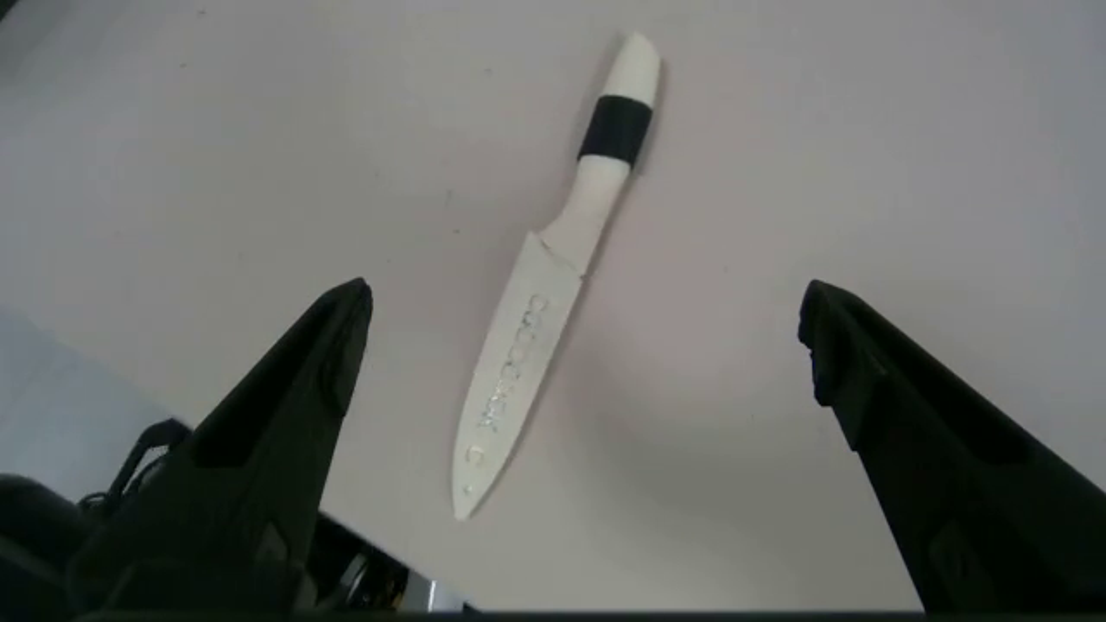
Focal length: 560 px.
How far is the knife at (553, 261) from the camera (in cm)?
22.2
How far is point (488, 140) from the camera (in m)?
0.23
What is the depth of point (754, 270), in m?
0.22
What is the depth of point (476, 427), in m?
0.22
